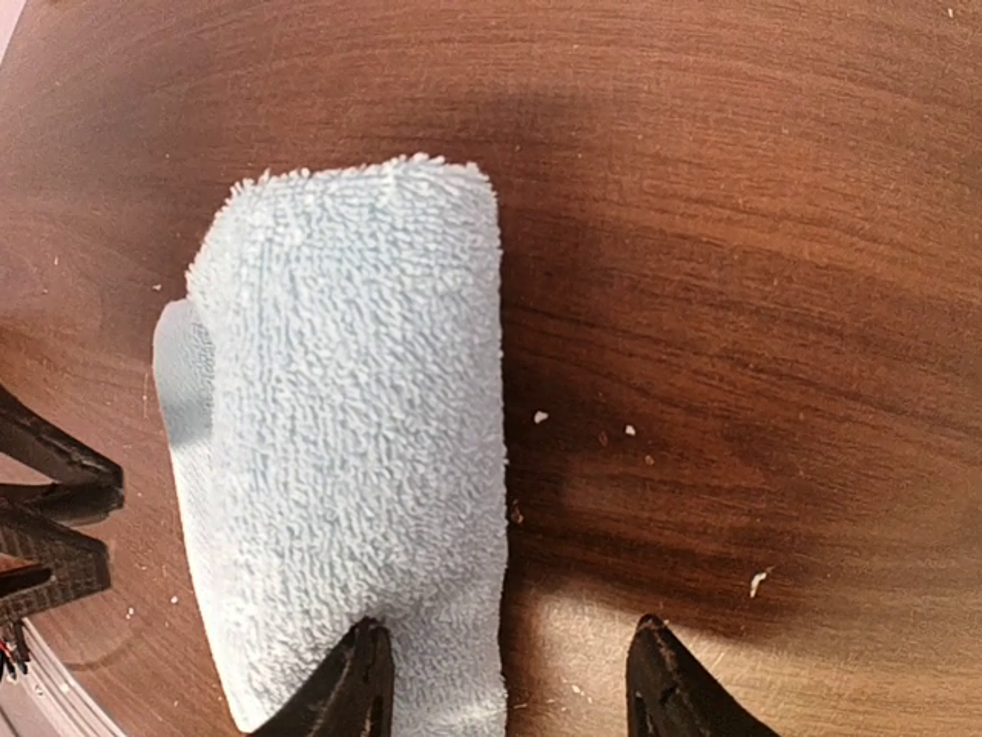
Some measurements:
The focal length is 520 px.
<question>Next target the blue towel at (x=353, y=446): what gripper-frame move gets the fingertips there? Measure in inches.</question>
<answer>You'd move 0.9 inches to the left, 1.8 inches up and 0.1 inches forward.</answer>
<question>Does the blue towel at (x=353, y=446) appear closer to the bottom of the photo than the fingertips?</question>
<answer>No.</answer>
